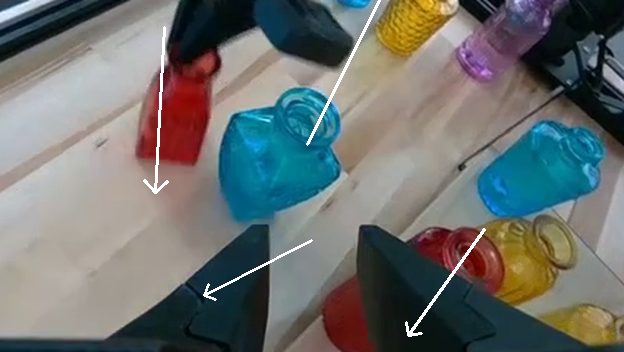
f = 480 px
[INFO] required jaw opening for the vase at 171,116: 0.051 m
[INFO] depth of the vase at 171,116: 0.354 m
